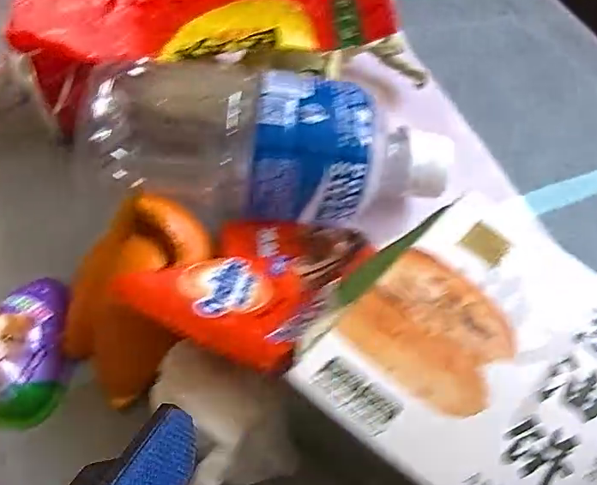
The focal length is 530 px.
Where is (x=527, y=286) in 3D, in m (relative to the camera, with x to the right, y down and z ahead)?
(0.071, 0.014, 0.154)

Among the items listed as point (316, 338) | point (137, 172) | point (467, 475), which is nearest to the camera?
point (467, 475)

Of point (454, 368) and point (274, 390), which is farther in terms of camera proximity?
point (274, 390)

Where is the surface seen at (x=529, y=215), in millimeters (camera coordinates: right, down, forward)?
(117, -15, 249)

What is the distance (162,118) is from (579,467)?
0.183 metres

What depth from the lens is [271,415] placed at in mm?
167

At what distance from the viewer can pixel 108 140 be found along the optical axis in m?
0.186

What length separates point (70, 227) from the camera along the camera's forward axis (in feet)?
0.815

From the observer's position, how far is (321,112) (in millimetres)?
200

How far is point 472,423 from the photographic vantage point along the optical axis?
128mm

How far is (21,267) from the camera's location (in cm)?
23.6

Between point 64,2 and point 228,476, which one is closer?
point 228,476

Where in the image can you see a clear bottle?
(247, 140)

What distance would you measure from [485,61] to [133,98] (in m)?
0.235

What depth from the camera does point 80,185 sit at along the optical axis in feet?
0.862

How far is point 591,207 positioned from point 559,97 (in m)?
0.093

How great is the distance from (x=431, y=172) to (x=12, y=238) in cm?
21.0

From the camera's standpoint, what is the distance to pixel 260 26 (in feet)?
0.791

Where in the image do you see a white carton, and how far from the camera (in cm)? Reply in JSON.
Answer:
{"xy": [487, 372], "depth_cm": 13.7}
